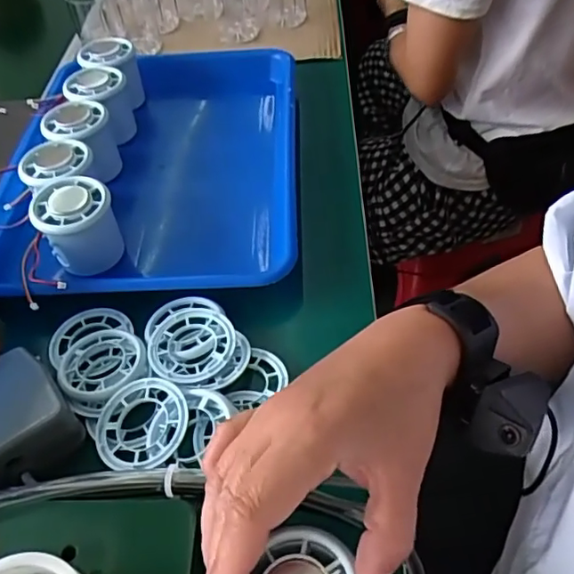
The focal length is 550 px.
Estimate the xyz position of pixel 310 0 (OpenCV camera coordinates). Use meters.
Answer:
(0.032, -0.398, 0.771)

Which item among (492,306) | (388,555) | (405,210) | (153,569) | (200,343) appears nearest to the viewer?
(388,555)

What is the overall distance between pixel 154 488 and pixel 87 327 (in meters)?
0.159

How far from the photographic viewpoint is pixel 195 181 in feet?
1.645

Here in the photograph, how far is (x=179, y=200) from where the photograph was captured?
48.1 centimetres

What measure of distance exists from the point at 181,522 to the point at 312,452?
0.089 m

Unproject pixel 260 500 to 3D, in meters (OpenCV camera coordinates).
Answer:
(-0.010, 0.080, 0.208)

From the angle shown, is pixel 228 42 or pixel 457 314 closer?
pixel 457 314

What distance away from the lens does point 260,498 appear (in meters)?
0.208

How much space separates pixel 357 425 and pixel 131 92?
44.0 centimetres

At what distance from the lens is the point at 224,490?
0.233 m

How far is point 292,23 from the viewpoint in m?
0.688

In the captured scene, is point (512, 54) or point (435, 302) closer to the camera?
point (435, 302)

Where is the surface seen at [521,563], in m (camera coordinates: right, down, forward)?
(0.124, 0.146, 0.293)

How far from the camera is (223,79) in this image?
0.600 m

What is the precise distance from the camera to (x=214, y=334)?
0.371 meters

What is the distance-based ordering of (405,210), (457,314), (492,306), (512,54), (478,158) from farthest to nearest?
(405,210)
(478,158)
(512,54)
(492,306)
(457,314)

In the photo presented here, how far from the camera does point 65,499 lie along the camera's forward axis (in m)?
0.273

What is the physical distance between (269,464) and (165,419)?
0.439 ft

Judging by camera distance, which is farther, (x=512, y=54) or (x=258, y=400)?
(x=512, y=54)

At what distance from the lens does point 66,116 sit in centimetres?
46.9

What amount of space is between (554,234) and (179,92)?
42.3cm

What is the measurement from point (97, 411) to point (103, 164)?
0.773 feet
